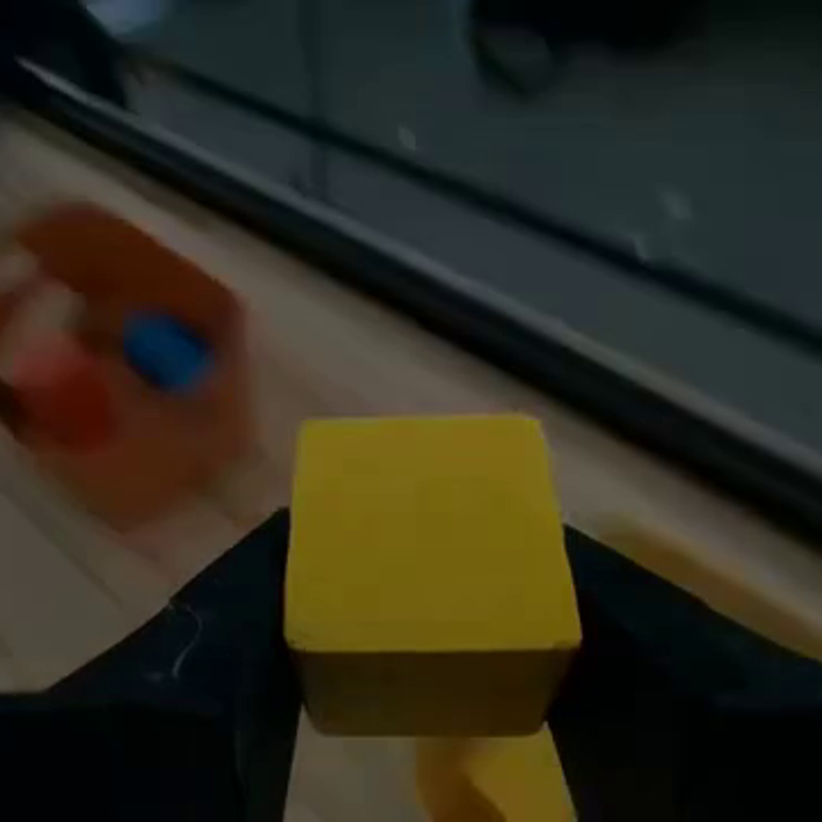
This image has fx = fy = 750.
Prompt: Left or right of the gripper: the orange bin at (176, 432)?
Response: left

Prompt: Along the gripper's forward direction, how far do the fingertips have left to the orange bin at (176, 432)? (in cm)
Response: 16.8 centimetres

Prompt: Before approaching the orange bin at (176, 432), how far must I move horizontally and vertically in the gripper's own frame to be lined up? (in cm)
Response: left: 7.6 centimetres and down: 5.0 centimetres

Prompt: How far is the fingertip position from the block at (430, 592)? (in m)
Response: 0.029 metres

